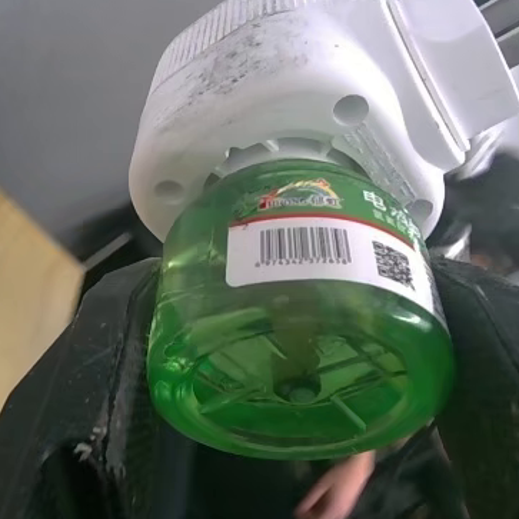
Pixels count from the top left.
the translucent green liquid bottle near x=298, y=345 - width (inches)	1.4
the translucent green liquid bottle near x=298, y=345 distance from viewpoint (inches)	2.7
